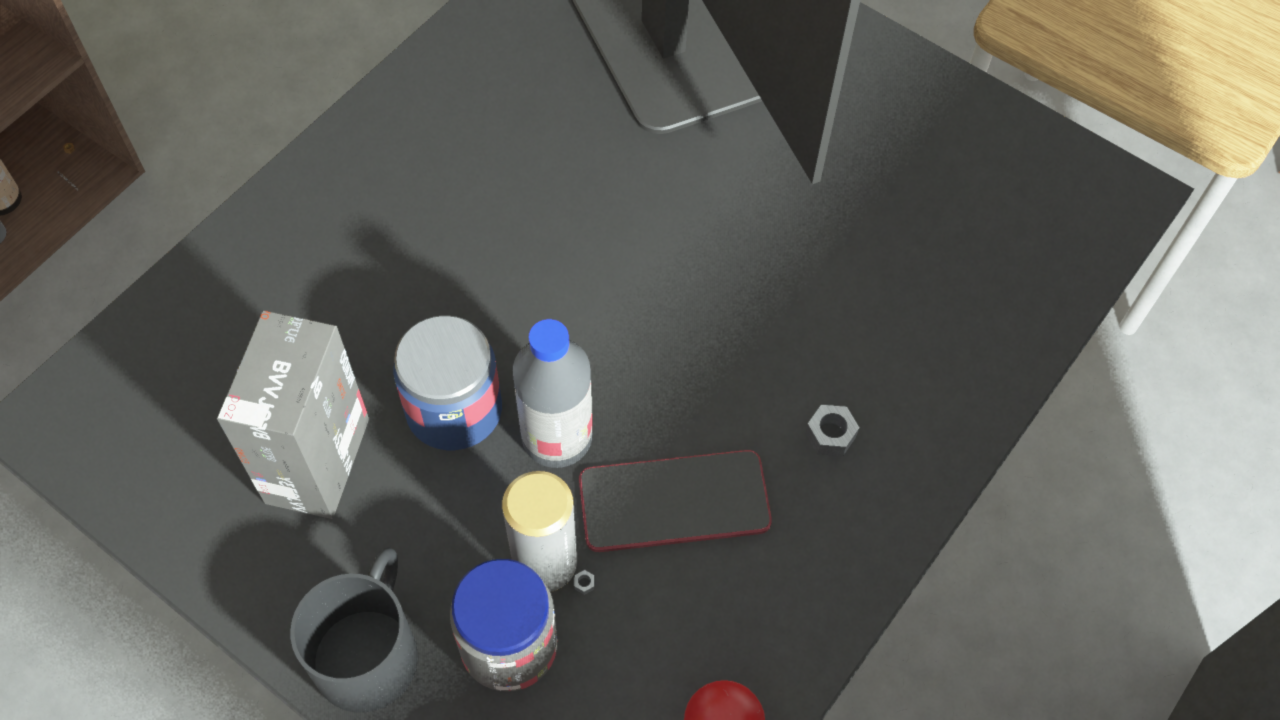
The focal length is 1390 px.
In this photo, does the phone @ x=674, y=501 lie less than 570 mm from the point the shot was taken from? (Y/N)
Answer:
N.
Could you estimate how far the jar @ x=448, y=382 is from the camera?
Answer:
About 1128 mm.
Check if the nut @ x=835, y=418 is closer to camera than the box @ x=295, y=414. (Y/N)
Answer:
N.
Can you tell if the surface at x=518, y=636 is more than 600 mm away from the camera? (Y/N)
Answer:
Y.
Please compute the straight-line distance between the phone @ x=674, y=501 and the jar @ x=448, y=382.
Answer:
About 217 mm.
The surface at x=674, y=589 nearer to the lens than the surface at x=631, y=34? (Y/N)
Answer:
Y.
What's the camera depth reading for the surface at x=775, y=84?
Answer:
About 1218 mm.
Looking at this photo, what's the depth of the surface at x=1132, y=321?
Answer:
About 2242 mm.
